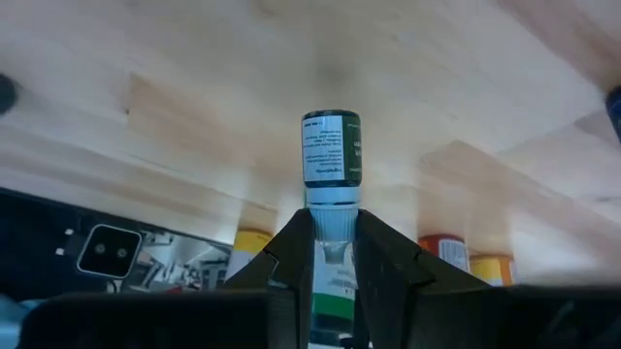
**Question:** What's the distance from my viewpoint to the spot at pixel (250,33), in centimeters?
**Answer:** Maybe 9.7 centimeters.

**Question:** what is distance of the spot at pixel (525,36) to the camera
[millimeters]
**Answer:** It's 86 millimeters away.

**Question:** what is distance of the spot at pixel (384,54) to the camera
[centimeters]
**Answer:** Looks like 9.7 centimeters.

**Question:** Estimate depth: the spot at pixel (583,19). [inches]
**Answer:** Looks like 3.1 inches.

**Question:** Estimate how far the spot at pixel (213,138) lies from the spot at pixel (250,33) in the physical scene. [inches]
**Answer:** Best guess: 2.7 inches.

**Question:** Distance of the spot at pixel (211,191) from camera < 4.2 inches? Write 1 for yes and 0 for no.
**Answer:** 0

